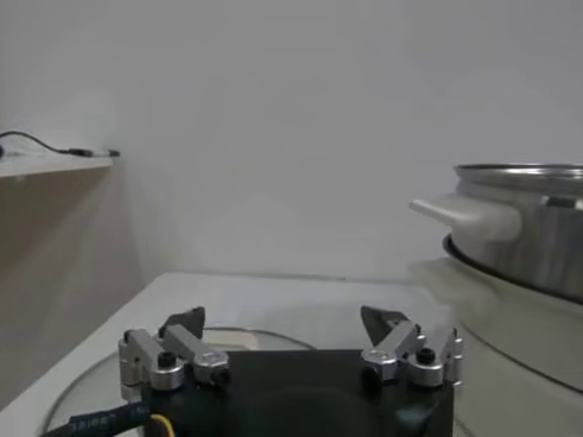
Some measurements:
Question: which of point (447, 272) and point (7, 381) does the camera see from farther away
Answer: point (7, 381)

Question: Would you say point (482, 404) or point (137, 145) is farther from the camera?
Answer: point (137, 145)

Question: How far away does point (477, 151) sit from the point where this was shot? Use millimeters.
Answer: 652

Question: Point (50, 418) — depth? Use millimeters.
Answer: 320

